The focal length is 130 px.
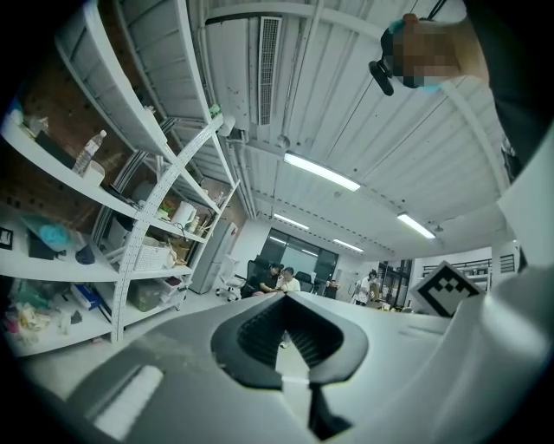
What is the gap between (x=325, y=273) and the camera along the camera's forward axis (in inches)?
185.98

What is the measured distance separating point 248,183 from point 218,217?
148.6 cm

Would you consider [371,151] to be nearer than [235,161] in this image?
Yes

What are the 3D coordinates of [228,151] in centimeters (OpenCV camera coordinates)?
(-86.4, -124.3, 194.6)

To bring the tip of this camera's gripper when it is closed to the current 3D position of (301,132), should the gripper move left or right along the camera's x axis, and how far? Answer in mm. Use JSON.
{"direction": "right", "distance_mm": 295}

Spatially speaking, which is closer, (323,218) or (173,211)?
(173,211)

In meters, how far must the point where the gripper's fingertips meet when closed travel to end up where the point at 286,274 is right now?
2.162

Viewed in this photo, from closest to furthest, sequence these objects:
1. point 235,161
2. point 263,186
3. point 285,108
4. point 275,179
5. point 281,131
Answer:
1. point 285,108
2. point 281,131
3. point 235,161
4. point 275,179
5. point 263,186

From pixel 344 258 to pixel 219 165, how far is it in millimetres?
5365

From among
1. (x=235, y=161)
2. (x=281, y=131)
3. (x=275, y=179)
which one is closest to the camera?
(x=281, y=131)

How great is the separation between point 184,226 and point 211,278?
1.496 meters

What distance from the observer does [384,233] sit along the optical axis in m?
3.099

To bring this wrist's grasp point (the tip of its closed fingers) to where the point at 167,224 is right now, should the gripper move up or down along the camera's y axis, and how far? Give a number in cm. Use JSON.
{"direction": "up", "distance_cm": 6.1}

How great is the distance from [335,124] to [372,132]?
1.545ft

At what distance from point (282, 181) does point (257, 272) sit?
2.007m

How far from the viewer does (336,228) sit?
12.677ft

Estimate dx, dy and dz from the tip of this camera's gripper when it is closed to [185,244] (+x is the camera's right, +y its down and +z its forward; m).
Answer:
(-1.120, 0.169, 1.224)

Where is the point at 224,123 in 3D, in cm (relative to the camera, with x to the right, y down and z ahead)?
(-52.8, -96.3, 100.0)

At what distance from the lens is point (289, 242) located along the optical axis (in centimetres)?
493.1

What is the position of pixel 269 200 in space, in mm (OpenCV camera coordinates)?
(-312, -713, 3767)

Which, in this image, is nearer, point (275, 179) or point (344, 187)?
point (344, 187)

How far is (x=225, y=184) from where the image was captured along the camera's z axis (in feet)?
5.986

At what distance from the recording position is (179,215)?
105.4cm

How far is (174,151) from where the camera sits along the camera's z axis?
44.23 inches

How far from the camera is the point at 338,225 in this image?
3836mm

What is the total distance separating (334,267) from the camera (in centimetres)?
481.9

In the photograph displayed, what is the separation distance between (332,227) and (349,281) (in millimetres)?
2625
